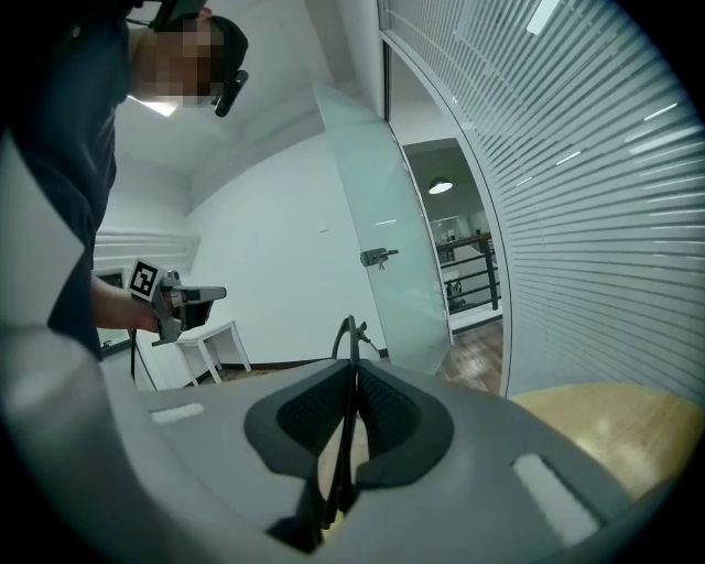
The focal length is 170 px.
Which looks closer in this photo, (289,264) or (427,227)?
(427,227)

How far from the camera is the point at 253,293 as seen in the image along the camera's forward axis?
69.78 inches

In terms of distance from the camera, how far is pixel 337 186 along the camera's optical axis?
1497 mm

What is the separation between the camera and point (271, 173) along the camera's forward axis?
158.1 cm

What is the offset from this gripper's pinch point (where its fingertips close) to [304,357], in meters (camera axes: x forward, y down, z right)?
(1.659, 0.844, -0.570)

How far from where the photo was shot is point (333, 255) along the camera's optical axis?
5.188 ft

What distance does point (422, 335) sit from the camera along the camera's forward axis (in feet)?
3.49

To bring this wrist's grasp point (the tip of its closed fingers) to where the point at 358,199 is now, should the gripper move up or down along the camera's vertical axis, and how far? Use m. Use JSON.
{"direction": "up", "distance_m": 0.451}

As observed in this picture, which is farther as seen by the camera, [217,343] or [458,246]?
[217,343]

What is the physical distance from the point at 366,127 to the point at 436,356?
6.087 feet

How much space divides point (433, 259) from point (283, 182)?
5.591ft

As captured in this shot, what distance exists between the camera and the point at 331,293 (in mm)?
1627

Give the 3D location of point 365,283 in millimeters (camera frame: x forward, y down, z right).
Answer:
(1570, 42, 96)

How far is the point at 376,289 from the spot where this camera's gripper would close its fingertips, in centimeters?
69.6

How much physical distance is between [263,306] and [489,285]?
264.7 cm

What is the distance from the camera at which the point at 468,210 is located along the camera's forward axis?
7.101ft

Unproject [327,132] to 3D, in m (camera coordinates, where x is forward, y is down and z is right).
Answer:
(0.706, -0.773, -0.144)

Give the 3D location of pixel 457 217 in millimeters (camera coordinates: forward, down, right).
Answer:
(2202, -932, 1548)

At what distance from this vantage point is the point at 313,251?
63.21 inches

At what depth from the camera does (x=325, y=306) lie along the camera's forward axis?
1.65 meters

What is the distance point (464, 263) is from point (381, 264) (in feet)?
4.82

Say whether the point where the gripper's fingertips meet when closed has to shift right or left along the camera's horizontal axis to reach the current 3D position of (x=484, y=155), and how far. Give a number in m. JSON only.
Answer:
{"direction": "right", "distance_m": 0.452}

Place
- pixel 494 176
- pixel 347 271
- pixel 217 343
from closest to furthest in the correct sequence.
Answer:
1. pixel 494 176
2. pixel 347 271
3. pixel 217 343

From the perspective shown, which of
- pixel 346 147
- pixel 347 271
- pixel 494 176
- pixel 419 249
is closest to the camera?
pixel 494 176

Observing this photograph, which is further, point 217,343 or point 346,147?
point 217,343

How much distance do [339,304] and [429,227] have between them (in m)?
1.10

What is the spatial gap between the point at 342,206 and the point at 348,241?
350mm
